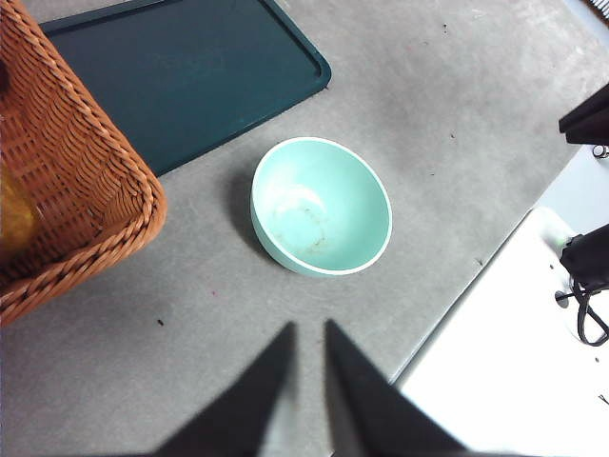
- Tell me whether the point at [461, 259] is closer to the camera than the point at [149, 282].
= Nope
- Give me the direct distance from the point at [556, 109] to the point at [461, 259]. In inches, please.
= 13.7
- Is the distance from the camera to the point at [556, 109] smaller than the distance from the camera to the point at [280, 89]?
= Nope
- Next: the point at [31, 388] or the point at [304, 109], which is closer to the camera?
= point at [31, 388]
